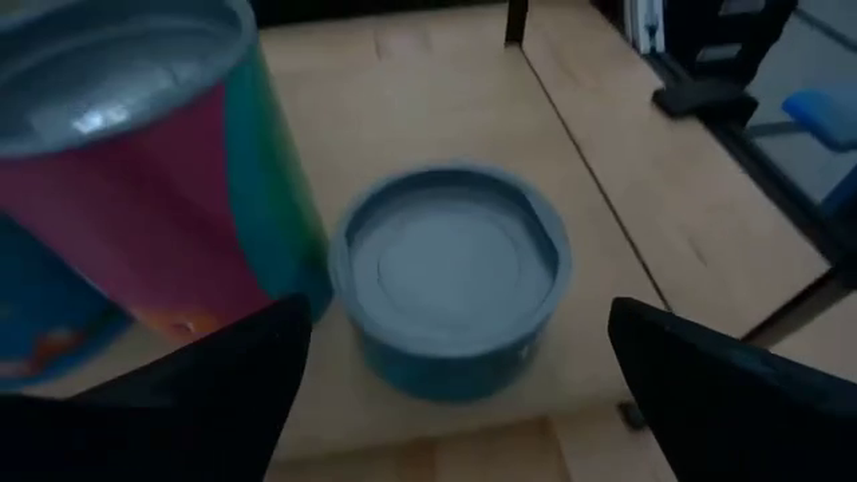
Question: How far must the arm move sideways so the gripper is aligned with the low blue-grey can located at (449,273)?
Answer: 0.005 meters to the left.

Question: How far forward is the low blue-grey can located at (449,273), measured from the fingertips along where the gripper points?
Answer: 0.014 meters.

Question: How much do I need to move up or down, in my own frame, to center the gripper on the low blue-grey can located at (449,273)?
Answer: 0.007 meters up.

